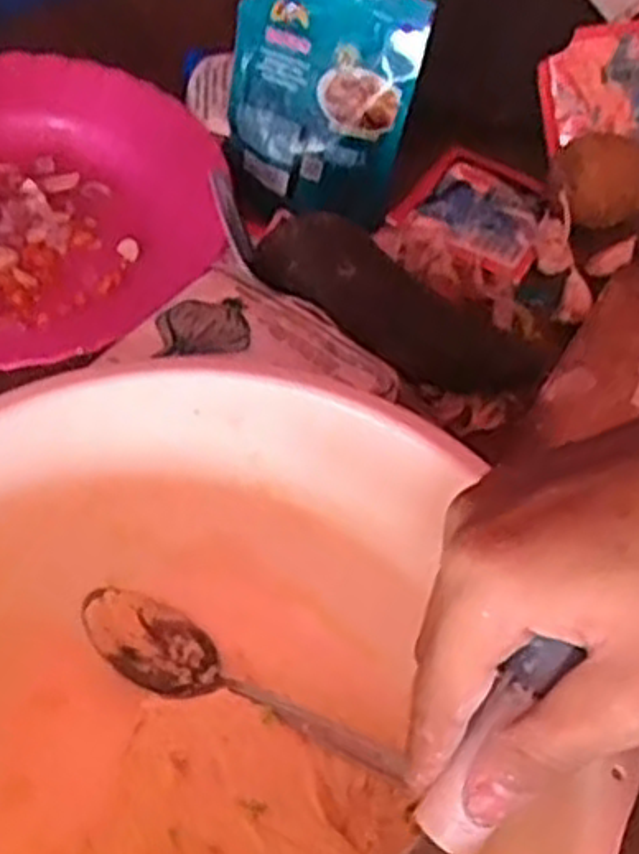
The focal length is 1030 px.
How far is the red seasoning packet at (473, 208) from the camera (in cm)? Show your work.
Endpoints: (406, 194), (534, 260)
Real span ~ 7.7 cm
Span in the image = sqrt((534 - 406)**2 + (260 - 194)**2) = 144 px
Distance = focal length * real span / span in the image = 1030 * 7.7 / 144 = 55.1 cm
